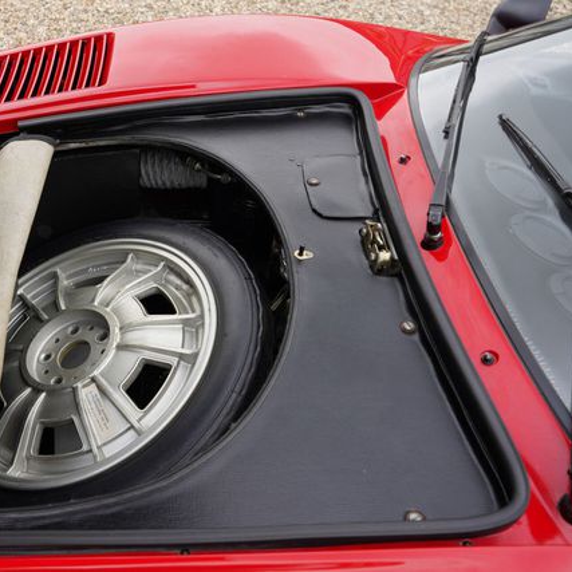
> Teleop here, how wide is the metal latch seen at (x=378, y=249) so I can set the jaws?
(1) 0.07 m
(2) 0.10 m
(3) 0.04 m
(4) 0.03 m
(3)
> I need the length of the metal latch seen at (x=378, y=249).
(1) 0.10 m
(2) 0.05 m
(1)
